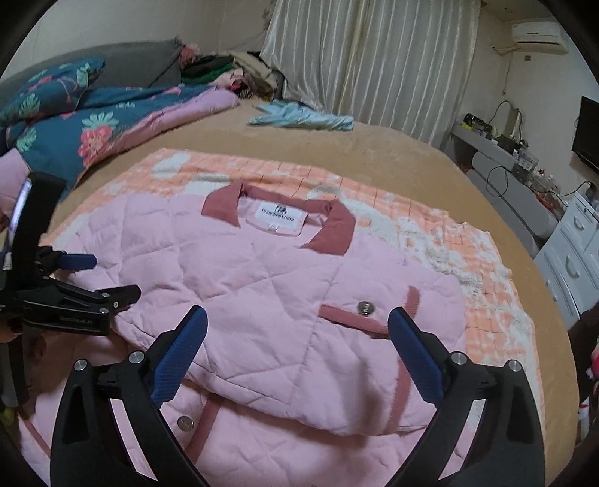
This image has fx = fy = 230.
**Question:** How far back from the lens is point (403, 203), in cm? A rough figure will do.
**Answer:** 47

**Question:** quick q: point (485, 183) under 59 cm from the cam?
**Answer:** No.

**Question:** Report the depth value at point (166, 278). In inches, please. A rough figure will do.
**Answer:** 7

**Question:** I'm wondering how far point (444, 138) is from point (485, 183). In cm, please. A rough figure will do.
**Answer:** 103

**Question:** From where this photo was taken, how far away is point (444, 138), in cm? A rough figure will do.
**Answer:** 205

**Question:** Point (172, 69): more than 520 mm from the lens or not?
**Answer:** Yes.

